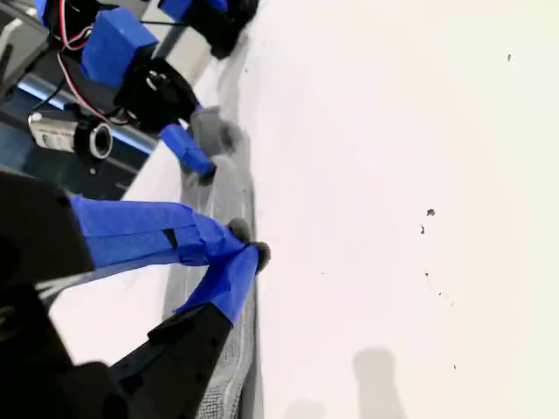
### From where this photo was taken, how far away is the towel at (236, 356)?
22.4 cm

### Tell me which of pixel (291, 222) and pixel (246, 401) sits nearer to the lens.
Pixel (246, 401)

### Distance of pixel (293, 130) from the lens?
33.1 cm

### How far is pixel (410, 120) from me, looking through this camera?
22.3 cm

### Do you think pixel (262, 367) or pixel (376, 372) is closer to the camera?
Pixel (376, 372)

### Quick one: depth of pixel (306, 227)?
25.3 cm

